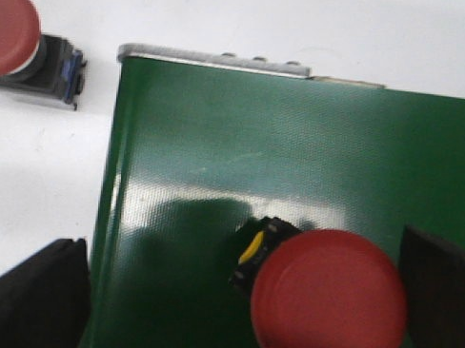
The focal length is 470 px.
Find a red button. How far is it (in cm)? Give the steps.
Location: (329, 299)
Opposite edges: (252, 309), (406, 309)
Size in the image = 406 - 252 = 154 px
Actual size ≈ 3.7 cm
Distance from the camera = focal length · actual size / size in the image = 470 · 3.7 / 154 = 11.3 cm
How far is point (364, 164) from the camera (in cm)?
19.4
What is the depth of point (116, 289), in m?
0.18
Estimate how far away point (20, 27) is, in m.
0.18
